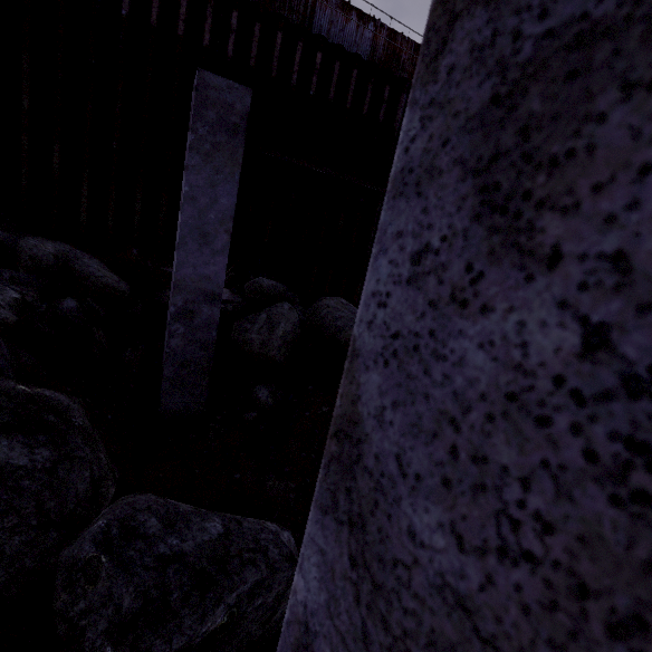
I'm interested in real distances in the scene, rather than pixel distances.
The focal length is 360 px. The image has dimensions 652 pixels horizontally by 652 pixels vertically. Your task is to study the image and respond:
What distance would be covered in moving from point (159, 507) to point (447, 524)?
316cm

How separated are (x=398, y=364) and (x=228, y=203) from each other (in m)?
4.54

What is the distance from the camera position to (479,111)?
0.30m

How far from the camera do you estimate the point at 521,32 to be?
10.9 inches

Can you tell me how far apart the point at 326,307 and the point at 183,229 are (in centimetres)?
323

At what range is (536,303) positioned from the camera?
0.24 m

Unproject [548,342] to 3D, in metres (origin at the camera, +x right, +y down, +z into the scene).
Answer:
(0.14, 0.01, 0.23)

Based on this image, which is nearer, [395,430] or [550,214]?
[550,214]

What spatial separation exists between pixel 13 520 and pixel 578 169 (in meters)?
3.57

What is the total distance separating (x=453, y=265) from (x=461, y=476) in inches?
6.9

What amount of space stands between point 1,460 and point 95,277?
3.81 metres

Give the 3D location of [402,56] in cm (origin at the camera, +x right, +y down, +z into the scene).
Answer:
(252, -886, 1200)

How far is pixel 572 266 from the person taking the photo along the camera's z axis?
0.22m

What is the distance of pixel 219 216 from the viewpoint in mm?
4439

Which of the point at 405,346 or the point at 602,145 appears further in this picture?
the point at 405,346

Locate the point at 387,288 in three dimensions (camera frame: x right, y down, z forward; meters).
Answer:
(0.07, -0.04, 0.40)

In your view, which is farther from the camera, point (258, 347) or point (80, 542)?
point (258, 347)

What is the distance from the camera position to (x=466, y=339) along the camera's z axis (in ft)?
0.95

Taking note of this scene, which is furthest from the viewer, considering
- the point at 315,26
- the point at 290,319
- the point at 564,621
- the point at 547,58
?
the point at 315,26

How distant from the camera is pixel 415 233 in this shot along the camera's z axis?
362 mm

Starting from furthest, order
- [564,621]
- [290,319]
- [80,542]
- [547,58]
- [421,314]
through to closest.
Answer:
[290,319] → [80,542] → [421,314] → [547,58] → [564,621]

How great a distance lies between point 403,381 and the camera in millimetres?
355

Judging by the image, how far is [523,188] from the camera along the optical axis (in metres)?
0.26
